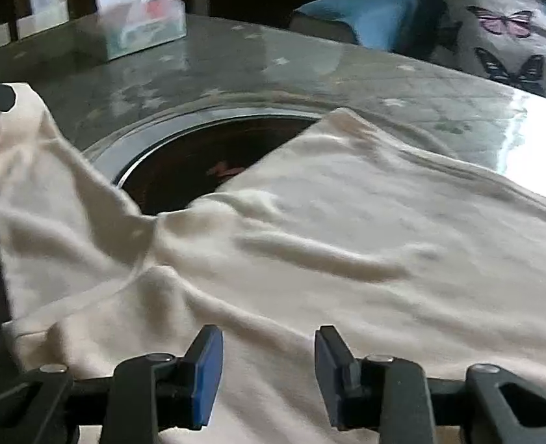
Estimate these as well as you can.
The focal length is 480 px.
Prompt: Of the two, point (539, 36) and point (74, 358), which is closest to the camera? Tell me briefly.
Response: Going with point (74, 358).

Prompt: I need to know: is point (309, 271) over 5 inches from the camera? Yes or no?
Response: Yes

Prompt: How far off is point (164, 369) from whoever took this picture in inches? Tell me briefly.
Response: It's 3.9 inches away.

Prompt: How much more distant than point (134, 409) is point (455, 66) in inches? Tell me briefly.
Response: About 50.3 inches further away.

Prompt: distance camera point (398, 215)
In inches, please. Tell me briefly.
Response: Roughly 11.8 inches from the viewpoint.

Prompt: how far between point (455, 66) and point (134, 409)
In inches, please. Tell me briefly.
Response: I get 59.0 inches.

Prompt: How far is point (164, 369) located from point (398, 215) in inches? Tell me briefly.
Response: Just about 9.0 inches.

